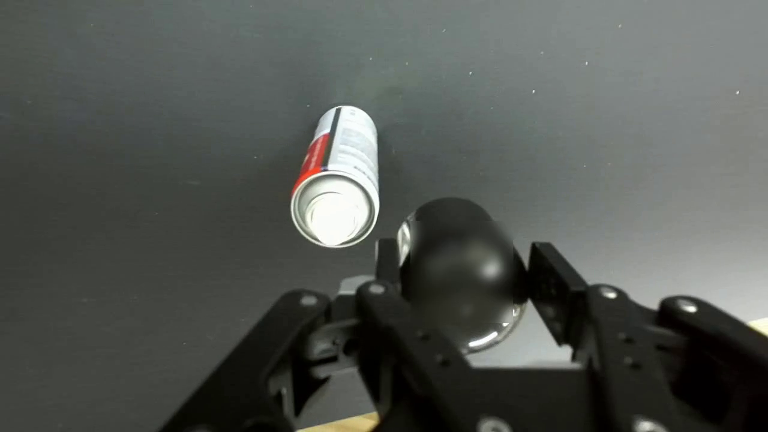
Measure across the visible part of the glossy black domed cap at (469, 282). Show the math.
Real size ≈ 6.2 cm
Endpoints: (411, 214), (511, 332)
Size in the image = √((511 − 411)² + (332 − 214)²) = 155 px
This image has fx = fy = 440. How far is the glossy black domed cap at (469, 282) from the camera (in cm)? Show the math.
Distance = focal length × real size / size in the image = 440 × 6.2 / 155 = 17.6 cm
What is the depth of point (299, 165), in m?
0.40
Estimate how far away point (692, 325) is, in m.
0.11
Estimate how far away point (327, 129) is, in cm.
31.9
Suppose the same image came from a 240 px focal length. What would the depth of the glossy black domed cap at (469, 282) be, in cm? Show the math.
Distance = focal length × real size / size in the image = 240 × 6.2 / 155 = 9.6 cm
